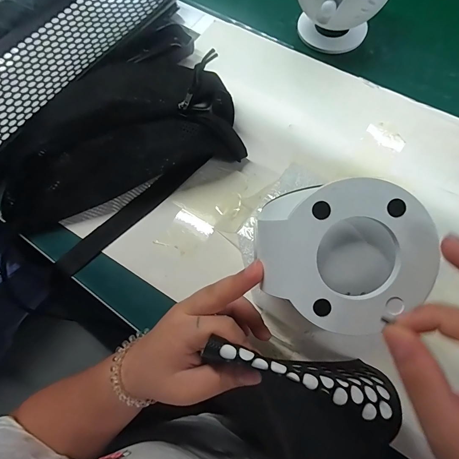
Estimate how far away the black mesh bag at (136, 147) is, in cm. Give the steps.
Edge pixels: (7, 223), (220, 78)
Actual size ~ 27.7 cm
Size in pixels = sqrt((220 - 7)**2 + (223 - 78)**2) = 258 px
Focal length ~ 300 px
Depth = focal length * actual size / size in pixels = 300 * 27.7 / 258 = 32.2 cm
